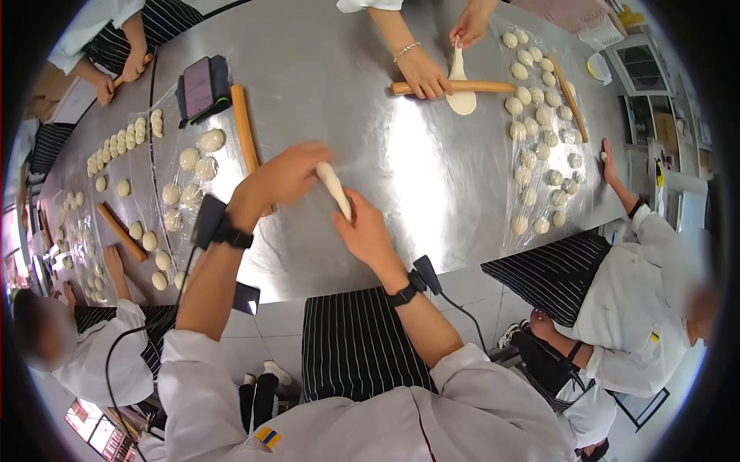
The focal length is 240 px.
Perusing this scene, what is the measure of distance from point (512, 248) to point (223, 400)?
0.684 m

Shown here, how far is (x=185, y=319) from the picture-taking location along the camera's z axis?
0.238 metres

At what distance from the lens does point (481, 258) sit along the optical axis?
54.7 cm

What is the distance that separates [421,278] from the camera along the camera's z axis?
1.269 feet

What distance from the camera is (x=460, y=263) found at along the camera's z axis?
0.548 m

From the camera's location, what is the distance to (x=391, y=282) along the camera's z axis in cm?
39.0

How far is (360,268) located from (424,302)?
174 mm

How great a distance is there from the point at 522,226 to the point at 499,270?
498 millimetres

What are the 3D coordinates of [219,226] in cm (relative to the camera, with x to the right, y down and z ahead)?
(-18.1, -0.9, 25.9)

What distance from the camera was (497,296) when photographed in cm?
159.8

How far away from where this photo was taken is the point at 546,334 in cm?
62.4

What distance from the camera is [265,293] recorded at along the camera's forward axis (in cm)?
56.7

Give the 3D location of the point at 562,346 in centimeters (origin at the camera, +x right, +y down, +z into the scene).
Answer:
(72.7, 41.3, 55.2)

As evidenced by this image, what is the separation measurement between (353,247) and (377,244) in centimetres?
4.1

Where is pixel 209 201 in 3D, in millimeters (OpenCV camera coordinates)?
(-196, -40, 253)

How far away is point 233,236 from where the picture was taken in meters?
0.281
